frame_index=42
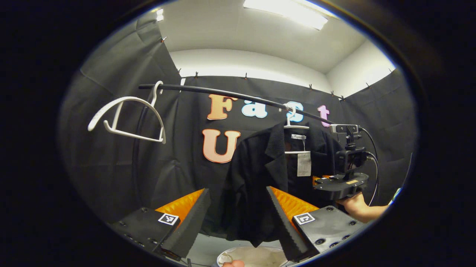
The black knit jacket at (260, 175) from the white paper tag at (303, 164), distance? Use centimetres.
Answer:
The distance of the black knit jacket at (260, 175) from the white paper tag at (303, 164) is about 15.3 centimetres.
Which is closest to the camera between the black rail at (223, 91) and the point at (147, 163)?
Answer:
When the black rail at (223, 91) and the point at (147, 163) are compared by distance to the camera, the closer is the black rail at (223, 91).
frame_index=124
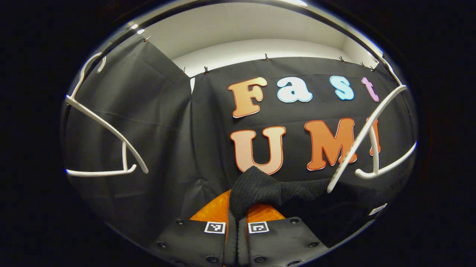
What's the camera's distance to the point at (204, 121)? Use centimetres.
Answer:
Relative to the camera, the point at (204, 121) sits at a depth of 83.9 centimetres.
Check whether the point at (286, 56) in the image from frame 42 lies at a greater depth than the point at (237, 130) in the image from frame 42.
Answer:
Yep
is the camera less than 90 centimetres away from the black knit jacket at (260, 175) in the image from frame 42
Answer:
Yep
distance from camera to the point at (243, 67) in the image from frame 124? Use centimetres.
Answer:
The point at (243, 67) in the image from frame 124 appears at a camera distance of 85.0 centimetres.
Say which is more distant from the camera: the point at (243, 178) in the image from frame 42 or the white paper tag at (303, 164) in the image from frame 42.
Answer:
From the camera's viewpoint, the farther of the point at (243, 178) in the image from frame 42 and the white paper tag at (303, 164) in the image from frame 42 is the point at (243, 178) in the image from frame 42.
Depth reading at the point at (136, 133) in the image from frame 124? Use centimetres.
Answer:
Seen from the camera, the point at (136, 133) in the image from frame 124 lies at a depth of 39.9 centimetres.
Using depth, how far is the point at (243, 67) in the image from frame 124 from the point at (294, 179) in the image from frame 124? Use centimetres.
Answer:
Going straight from the point at (243, 67) in the image from frame 124 to the point at (294, 179) in the image from frame 124 covers 100.9 centimetres.
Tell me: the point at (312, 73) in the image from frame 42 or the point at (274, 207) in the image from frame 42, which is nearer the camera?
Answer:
Depth-wise, of the point at (312, 73) in the image from frame 42 and the point at (274, 207) in the image from frame 42, the nearer is the point at (274, 207) in the image from frame 42.
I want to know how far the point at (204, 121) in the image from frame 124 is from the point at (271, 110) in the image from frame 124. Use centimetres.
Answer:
Straight-line distance, the point at (204, 121) in the image from frame 124 to the point at (271, 110) in the image from frame 124: 48.2 centimetres.
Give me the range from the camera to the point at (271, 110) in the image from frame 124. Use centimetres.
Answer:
The point at (271, 110) in the image from frame 124 has a depth from the camera of 68.5 centimetres.
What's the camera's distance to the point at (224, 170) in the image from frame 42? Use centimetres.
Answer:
The distance between the lens and the point at (224, 170) in the image from frame 42 is 93.8 centimetres.
